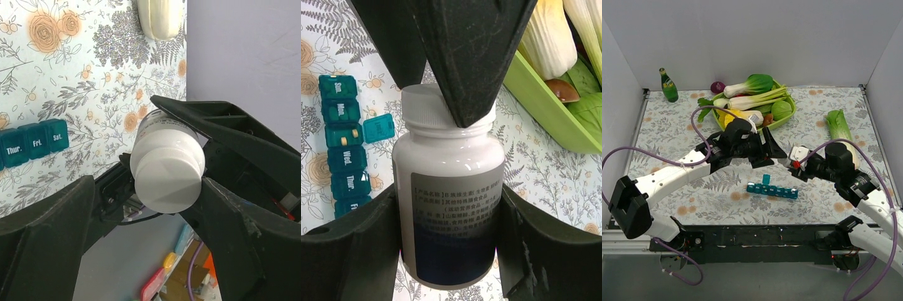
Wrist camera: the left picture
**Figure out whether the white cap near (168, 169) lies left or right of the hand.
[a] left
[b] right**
[b]

